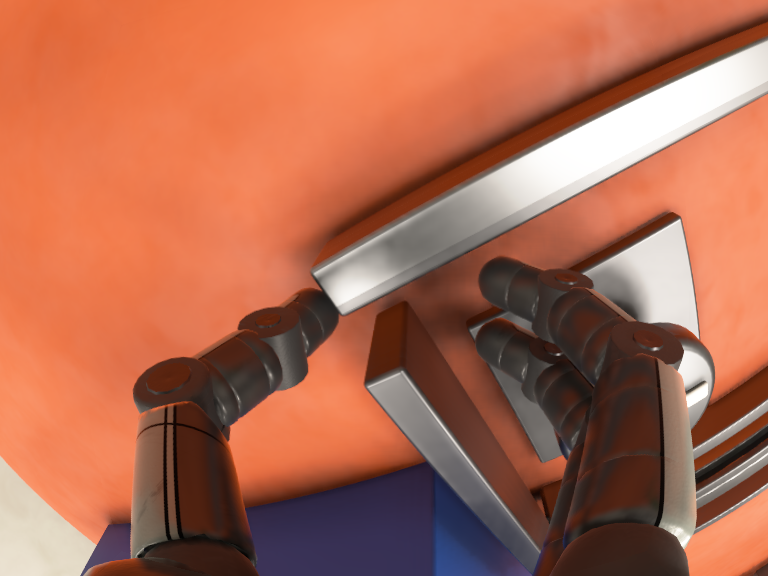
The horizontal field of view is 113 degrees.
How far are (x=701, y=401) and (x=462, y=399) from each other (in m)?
0.10

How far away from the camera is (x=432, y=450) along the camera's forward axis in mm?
126

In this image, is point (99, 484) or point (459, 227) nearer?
point (459, 227)

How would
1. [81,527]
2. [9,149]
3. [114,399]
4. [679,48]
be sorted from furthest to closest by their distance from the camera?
1. [81,527]
2. [114,399]
3. [9,149]
4. [679,48]

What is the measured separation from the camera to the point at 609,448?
0.156 feet

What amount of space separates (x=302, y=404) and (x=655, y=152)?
180 mm

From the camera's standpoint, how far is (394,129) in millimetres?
125

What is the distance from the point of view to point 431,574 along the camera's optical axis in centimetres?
13.1

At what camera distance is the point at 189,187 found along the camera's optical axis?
138 millimetres

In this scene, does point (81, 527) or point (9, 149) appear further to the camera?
point (81, 527)

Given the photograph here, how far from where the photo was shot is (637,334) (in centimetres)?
6.9

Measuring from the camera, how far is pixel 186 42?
0.369 ft

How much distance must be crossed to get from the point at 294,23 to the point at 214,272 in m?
0.10

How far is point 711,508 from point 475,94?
0.36 m

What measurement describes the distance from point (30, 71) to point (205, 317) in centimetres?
16.1

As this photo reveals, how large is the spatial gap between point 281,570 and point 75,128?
0.25m

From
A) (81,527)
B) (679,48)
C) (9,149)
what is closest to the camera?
(679,48)

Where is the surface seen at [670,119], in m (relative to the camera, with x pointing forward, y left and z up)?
(0.088, -0.087, 0.051)

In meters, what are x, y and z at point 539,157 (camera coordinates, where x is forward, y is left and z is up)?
(0.098, -0.043, 0.036)

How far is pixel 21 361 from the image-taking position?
0.20m

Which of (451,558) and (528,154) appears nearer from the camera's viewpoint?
(528,154)

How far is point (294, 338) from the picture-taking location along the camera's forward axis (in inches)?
4.10

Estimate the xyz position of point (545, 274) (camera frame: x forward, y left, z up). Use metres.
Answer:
(0.102, -0.045, 0.004)
